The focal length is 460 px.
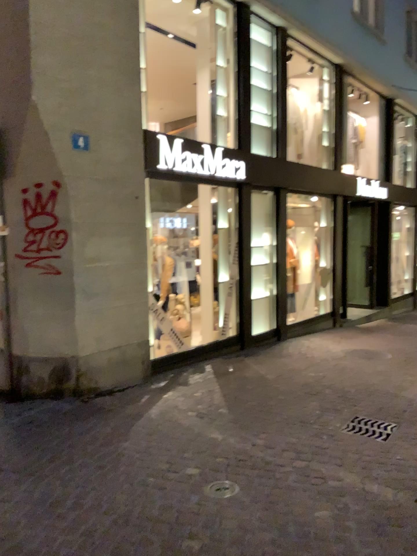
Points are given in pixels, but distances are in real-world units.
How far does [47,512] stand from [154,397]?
2.05 meters

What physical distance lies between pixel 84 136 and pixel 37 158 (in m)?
0.51

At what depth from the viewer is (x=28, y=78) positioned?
427 centimetres

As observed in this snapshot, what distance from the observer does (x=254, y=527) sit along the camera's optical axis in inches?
95.1

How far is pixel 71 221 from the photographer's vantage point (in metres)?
4.47

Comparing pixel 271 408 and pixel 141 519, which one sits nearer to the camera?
pixel 141 519

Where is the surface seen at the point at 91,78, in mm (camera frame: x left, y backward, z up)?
(1152, -4582, 1918)

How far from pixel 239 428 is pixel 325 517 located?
53.0 inches

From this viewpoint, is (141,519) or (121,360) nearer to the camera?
(141,519)

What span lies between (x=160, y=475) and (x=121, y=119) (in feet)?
11.8

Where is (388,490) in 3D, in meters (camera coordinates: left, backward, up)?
(-1.10, -2.81, -1.33)

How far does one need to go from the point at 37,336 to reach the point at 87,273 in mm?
799

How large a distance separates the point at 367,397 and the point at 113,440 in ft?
8.52

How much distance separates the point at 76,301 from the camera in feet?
14.9

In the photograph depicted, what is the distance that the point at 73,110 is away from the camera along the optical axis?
445cm

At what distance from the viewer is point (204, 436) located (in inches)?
142

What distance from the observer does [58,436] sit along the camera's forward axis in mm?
3568

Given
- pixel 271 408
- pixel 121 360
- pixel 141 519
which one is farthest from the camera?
pixel 121 360

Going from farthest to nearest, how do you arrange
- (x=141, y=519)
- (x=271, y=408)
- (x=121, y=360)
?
(x=121, y=360)
(x=271, y=408)
(x=141, y=519)

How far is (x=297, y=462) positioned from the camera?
3174mm

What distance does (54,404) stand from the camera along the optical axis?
434 centimetres

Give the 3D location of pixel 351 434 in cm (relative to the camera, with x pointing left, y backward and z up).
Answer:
(-116, -371, -130)
